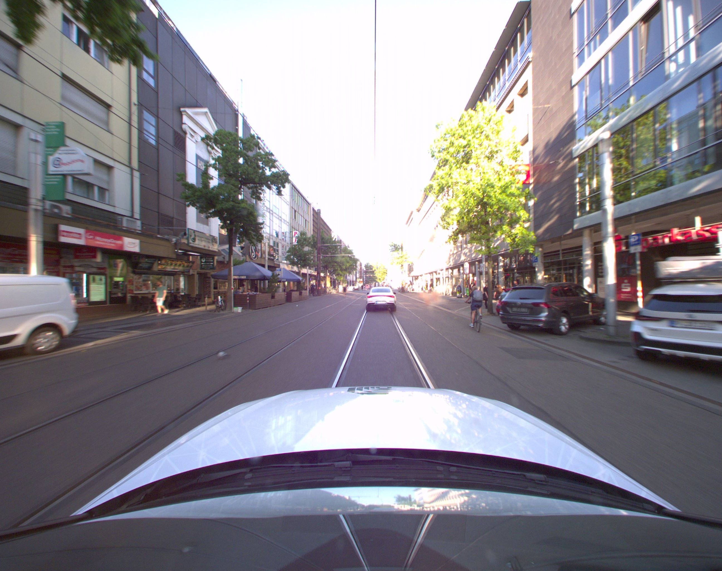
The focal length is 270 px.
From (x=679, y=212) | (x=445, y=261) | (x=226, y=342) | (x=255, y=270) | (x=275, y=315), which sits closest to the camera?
(x=226, y=342)

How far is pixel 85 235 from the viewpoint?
32.3 feet

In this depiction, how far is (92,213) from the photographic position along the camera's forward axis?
12.7 m

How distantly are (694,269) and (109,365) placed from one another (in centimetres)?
1167

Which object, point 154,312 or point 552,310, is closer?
point 552,310

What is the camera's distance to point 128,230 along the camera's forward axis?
13.5 meters

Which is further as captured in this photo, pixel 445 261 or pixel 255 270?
pixel 445 261

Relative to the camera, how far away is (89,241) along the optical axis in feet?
32.9

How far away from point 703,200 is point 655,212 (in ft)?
4.59

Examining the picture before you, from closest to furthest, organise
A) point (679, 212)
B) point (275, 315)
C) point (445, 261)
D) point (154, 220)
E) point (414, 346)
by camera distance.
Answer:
1. point (414, 346)
2. point (679, 212)
3. point (275, 315)
4. point (154, 220)
5. point (445, 261)

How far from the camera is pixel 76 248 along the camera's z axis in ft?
35.6

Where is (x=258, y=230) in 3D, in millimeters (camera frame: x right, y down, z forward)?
(-6820, -3319, 17080)

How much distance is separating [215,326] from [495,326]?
430 inches

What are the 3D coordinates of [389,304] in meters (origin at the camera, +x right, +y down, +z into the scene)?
(1.30, 1.11, 15.18)

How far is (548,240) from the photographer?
16259 millimetres

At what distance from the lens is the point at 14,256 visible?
32.3 feet

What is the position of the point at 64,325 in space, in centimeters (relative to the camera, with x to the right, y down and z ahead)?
(-757, 103, 679)

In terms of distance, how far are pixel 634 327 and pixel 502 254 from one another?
1738 cm

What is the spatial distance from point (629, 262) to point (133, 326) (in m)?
22.8

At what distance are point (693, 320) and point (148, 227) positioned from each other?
21170 mm

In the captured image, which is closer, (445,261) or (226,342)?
(226,342)

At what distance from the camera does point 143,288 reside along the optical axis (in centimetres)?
1528

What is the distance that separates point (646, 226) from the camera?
468 inches
